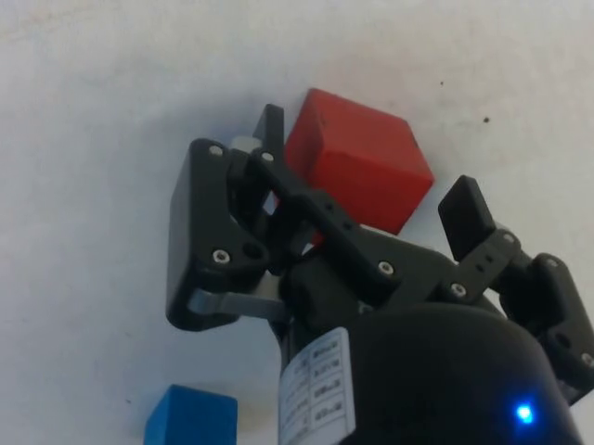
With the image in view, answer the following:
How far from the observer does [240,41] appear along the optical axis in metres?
0.234

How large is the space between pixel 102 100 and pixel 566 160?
0.738ft

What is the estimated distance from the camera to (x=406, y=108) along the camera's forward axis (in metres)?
0.261

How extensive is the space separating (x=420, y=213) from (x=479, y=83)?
0.246 ft

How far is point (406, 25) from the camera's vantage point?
0.775 ft

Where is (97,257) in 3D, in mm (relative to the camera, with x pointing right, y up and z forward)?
(-108, -13, 304)

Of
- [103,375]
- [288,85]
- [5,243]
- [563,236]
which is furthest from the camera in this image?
[103,375]

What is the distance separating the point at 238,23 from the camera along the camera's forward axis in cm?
23.0

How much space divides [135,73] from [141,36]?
1.6cm

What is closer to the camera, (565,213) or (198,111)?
(198,111)

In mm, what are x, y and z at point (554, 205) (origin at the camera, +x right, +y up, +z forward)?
(138, 15, 306)

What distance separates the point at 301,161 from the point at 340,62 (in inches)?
1.94

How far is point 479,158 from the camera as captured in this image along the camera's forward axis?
0.282m

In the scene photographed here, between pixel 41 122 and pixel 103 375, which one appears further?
pixel 103 375

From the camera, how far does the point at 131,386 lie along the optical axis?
1.244 ft

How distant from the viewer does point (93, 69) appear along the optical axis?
237 mm

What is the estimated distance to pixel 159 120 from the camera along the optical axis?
10.01 inches

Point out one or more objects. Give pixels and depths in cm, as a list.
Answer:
- red cube [357, 168]: 21.4 cm
- blue cube [190, 428]: 36.5 cm
